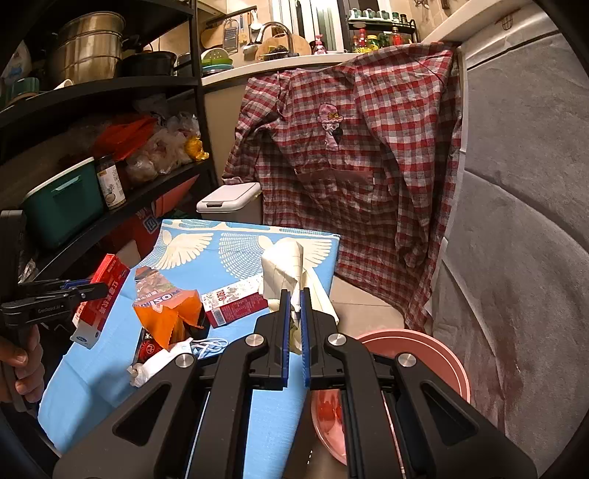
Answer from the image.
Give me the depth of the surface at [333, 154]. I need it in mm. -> The depth is 663 mm.
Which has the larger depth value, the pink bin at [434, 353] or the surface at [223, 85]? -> That's the surface at [223, 85].
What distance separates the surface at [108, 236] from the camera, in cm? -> Approximately 53.9 cm.
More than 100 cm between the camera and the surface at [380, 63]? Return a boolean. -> false
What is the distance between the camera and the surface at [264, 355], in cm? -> Its depth is about 7.2 cm.
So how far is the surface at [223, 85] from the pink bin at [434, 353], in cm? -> ~106.3 cm
